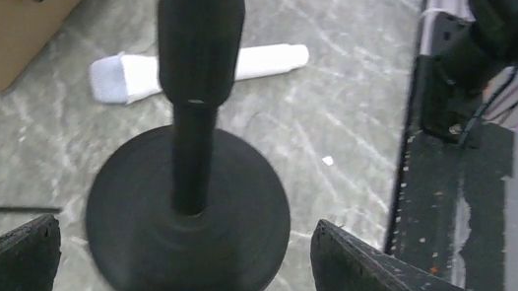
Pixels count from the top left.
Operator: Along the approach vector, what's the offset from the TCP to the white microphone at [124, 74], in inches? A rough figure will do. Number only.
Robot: 10
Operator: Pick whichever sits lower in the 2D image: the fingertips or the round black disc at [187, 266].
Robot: the round black disc at [187, 266]
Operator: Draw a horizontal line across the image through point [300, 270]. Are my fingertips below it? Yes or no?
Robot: no
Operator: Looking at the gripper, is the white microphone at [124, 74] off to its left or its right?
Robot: left
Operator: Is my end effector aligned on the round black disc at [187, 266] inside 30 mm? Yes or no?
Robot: no
